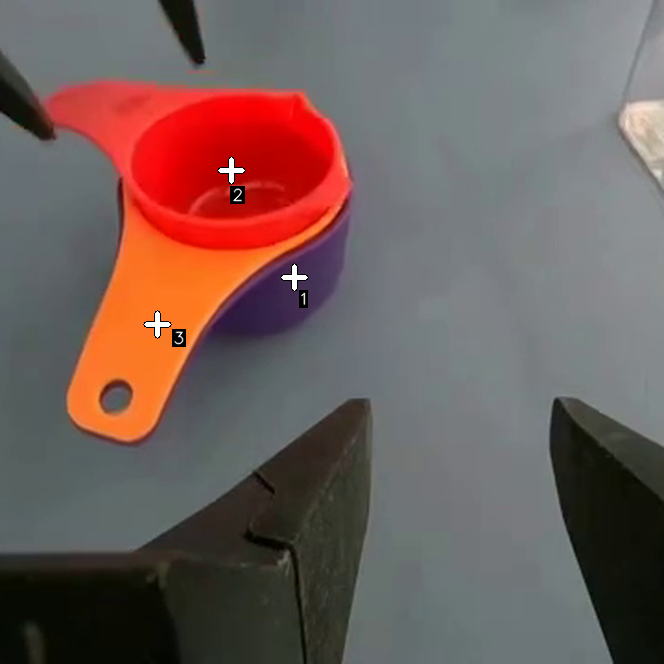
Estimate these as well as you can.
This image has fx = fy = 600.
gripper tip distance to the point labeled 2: 0.183 m
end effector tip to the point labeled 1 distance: 0.140 m
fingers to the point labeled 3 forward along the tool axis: 0.084 m
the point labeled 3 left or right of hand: Left
